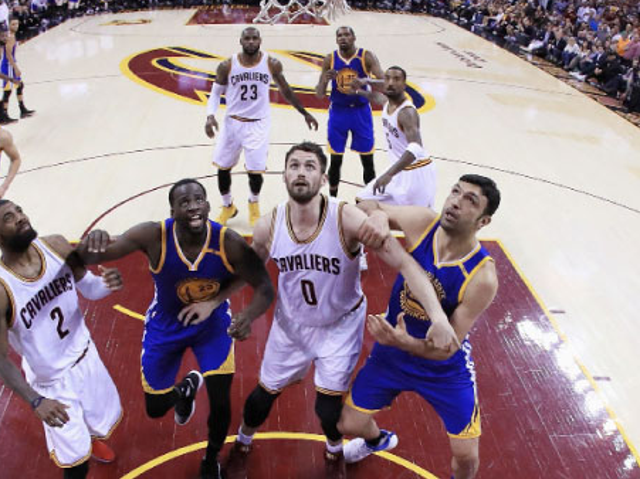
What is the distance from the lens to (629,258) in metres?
7.15

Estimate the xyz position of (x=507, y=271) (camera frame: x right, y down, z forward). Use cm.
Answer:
(179, 31, 672)

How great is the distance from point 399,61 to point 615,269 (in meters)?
9.34

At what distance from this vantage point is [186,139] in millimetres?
9891

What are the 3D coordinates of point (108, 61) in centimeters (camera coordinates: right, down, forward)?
(-456, -384, 1444)

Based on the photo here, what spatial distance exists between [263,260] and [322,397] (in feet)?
2.77

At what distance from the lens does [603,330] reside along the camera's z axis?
232 inches

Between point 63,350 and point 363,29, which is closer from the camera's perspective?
point 63,350

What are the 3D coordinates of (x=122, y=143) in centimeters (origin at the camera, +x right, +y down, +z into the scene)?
(-284, -138, 964)

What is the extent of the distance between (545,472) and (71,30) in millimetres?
17260

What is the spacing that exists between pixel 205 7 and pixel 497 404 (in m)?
19.8

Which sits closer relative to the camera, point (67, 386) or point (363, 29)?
point (67, 386)

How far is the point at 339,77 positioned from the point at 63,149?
456cm

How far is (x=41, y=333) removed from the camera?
3201 mm

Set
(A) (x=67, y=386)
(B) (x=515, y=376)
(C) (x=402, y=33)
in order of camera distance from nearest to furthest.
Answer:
(A) (x=67, y=386), (B) (x=515, y=376), (C) (x=402, y=33)

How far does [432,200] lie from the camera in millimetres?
5966

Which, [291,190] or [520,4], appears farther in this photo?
[520,4]

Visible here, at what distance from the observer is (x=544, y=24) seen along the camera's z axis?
59.8 feet

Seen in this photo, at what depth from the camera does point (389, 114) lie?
5892mm

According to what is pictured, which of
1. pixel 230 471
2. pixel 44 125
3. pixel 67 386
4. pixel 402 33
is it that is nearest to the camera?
pixel 67 386

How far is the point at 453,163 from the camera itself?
9.45m

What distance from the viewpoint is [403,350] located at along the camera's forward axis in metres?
3.55

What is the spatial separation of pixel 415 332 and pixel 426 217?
606mm
